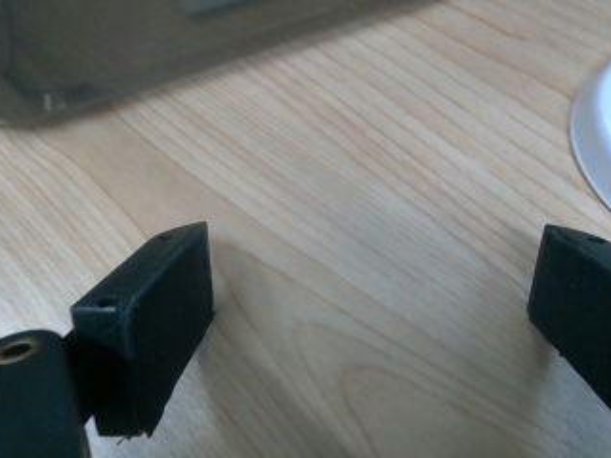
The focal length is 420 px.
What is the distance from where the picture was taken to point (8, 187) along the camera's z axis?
0.126 meters

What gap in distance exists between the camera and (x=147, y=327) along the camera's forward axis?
0.065 m

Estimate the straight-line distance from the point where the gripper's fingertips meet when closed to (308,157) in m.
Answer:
0.034

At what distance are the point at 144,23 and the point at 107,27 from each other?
0.011 metres

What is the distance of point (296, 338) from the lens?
0.326 ft

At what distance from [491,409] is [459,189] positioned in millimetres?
58

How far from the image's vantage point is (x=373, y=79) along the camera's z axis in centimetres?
13.9

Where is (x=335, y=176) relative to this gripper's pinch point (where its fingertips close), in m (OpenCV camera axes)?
(-0.007, -0.022, 0.009)

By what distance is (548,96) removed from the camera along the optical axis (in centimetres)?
13.1

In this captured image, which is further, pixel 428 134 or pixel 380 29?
pixel 380 29

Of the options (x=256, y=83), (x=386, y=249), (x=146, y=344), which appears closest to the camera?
(x=146, y=344)

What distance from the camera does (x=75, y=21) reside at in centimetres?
11.9

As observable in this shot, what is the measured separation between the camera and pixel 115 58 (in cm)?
13.4

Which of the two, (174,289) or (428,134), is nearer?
(174,289)

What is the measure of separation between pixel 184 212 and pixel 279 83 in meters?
0.056

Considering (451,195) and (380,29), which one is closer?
(451,195)

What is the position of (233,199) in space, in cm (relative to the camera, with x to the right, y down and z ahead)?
(-2.0, -0.8, 11.9)

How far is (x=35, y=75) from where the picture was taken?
0.124m

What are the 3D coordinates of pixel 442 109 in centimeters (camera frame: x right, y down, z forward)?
(4.4, -3.8, 13.0)

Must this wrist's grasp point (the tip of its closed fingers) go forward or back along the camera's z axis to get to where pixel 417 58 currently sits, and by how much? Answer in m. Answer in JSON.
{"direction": "forward", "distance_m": 0.030}

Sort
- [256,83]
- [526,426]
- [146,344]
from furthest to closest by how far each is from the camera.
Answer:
[256,83], [526,426], [146,344]

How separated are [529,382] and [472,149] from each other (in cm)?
6.7

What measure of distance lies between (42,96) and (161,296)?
98 mm

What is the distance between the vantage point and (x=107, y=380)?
62 mm

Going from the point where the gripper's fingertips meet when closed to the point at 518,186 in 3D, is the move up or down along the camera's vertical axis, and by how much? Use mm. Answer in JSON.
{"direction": "up", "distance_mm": 19}

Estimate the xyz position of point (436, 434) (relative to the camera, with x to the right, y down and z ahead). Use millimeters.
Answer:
(28, 44, 88)

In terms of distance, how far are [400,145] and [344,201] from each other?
0.026 meters
